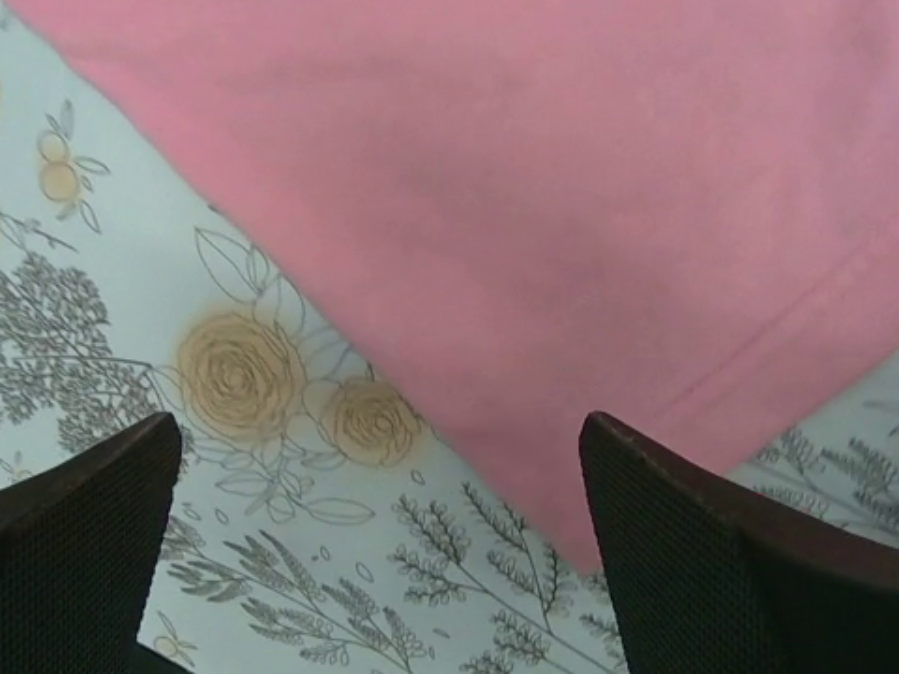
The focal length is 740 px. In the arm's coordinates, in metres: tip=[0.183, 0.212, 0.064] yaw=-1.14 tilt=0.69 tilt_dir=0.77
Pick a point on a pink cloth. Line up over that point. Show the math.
Pink cloth: pixel (618, 145)
Spot straight below the gripper: (432, 364)
Offset right in the picture ≈ 0.044 m
Offset up in the picture ≈ 0.057 m
Picture right, in the arm's axes = (cos(yaw), sin(yaw)) = (cos(-1.14), sin(-1.14)) = (0.418, -0.909)
Picture up, in the arm's axes = (-sin(yaw), cos(yaw)) = (0.909, 0.418)
Move = offset right × picture right + offset up × picture up = 0.044 × (0.418, -0.909) + 0.057 × (0.909, 0.418) = (0.070, -0.016) m
Target = tip + move = (0.183, 0.212) + (0.070, -0.016) = (0.253, 0.196) m
Length of the move = √(0.070² + (-0.016)²) = 0.072 m
Lined up already (within 0.02 m)? 0.072 ≥ 0.02, so no
